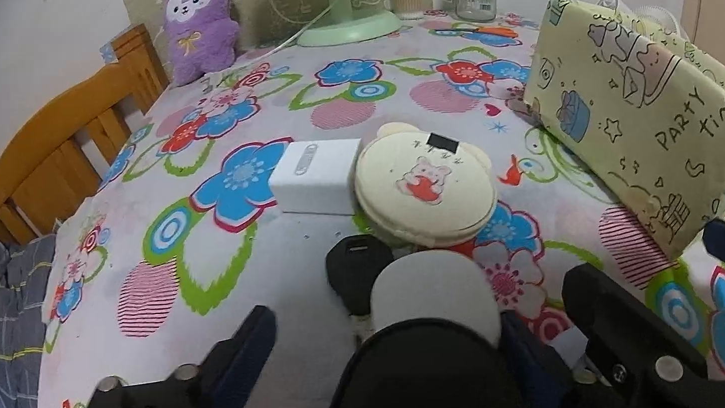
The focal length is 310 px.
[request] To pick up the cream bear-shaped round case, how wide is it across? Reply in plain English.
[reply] 0.071 metres, roughly.
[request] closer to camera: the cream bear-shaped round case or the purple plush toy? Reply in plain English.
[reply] The cream bear-shaped round case is closest.
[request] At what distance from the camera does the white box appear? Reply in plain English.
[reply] About 0.153 metres.
